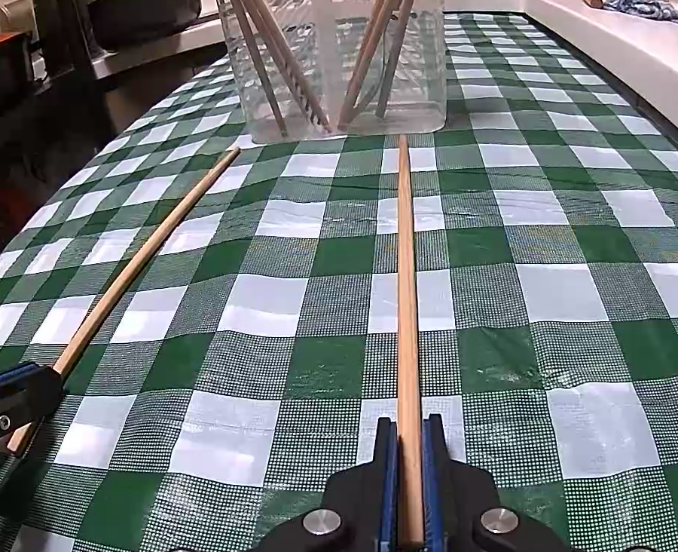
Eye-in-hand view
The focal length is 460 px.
Out of pixel <314, 139> and pixel <96, 33>, the one further from the camera is pixel <96, 33>.
When pixel <250, 238> and pixel <158, 94> are compared by camera distance, the farther is pixel <158, 94>.
By my estimate, pixel <673, 143> is 24.8 centimeters from the camera.
Comparing pixel <215, 237> and pixel <312, 87>, the smaller distance from the camera belongs to pixel <215, 237>.
Between pixel <312, 87> and pixel <250, 238>, the distance is 13.5 centimeters.
The segment joining pixel <215, 237> and pixel <158, 94> has a length of 74.7 centimeters.
